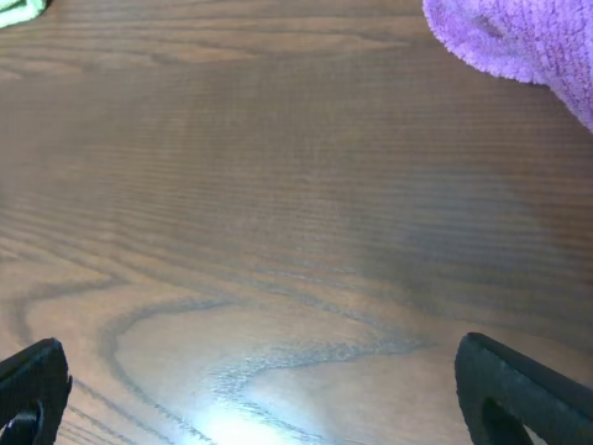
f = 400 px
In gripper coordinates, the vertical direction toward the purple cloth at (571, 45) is up.
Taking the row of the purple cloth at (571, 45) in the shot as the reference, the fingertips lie below it.
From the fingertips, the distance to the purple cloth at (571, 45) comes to 6.7 inches.
